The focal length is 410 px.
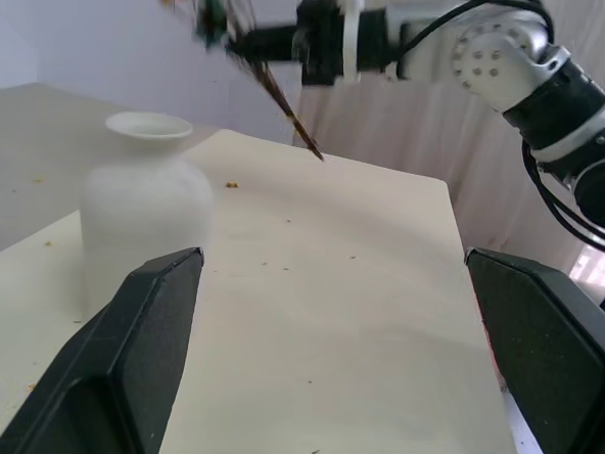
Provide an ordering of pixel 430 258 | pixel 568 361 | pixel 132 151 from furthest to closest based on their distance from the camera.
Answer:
pixel 430 258 > pixel 132 151 > pixel 568 361

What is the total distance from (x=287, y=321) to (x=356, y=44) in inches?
9.12

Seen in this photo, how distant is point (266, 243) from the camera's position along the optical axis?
409 millimetres

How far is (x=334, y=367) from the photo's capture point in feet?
0.908

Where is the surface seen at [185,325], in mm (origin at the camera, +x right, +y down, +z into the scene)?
(-26, 22, 87)

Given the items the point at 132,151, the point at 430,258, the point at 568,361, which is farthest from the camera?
the point at 430,258

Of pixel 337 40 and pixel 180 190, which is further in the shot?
pixel 337 40

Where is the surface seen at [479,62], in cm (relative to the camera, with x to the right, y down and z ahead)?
(13.6, -12.6, 31.0)

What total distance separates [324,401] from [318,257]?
172mm

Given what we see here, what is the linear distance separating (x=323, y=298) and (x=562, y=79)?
0.808ft

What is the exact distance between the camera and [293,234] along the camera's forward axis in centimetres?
43.6

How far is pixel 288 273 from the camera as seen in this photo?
36.9 cm

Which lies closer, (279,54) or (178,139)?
(178,139)

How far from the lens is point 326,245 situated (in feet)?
1.392

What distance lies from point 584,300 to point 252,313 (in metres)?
0.262

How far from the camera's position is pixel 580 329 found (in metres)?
0.065

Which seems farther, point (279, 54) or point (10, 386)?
point (279, 54)

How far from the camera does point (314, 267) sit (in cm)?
38.5

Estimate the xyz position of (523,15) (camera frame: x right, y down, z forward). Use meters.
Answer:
(0.160, -0.153, 0.293)

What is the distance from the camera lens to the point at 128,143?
209 mm

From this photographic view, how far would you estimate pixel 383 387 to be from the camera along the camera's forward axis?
26.9 cm

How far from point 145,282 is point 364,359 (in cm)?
24.1

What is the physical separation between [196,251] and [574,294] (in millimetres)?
80
